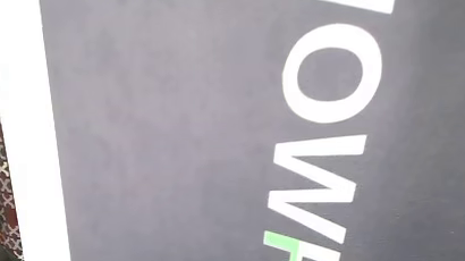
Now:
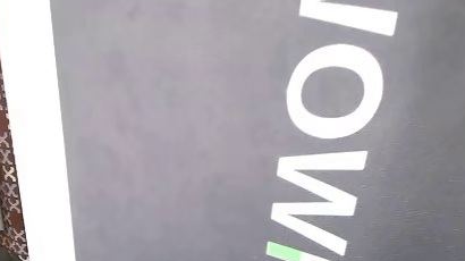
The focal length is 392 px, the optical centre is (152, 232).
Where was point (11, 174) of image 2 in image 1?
[4, 169]
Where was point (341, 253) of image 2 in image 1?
[340, 241]
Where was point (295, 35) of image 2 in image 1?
[290, 16]
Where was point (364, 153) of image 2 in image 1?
[363, 137]
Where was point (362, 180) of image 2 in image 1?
[361, 165]
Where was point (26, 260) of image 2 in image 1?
[21, 256]
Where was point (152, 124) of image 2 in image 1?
[145, 112]
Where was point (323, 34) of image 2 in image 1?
[319, 14]
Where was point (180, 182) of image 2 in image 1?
[175, 171]
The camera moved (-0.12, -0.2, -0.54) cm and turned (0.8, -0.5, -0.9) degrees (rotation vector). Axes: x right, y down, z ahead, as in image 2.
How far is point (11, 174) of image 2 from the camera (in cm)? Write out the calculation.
Match in image 1: (4, 169)
Lens distortion: small
Corrected for the turn = (4, 169) rotated by (-0.8, 0.5, 0.9) degrees = (9, 173)
Disparity in x = 9 − 11 = -2 px, too small to triangulate
Depth by eye ≈ 70.2 cm
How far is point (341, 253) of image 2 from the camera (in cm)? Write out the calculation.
Match in image 1: (340, 241)
Lens distortion: small
Corrected for the turn = (340, 241) rotated by (-0.8, 0.5, 0.9) degrees = (344, 250)
Disparity in x = 344 − 341 = 3 px, too small to triangulate
Depth by eye ≈ 19.3 cm
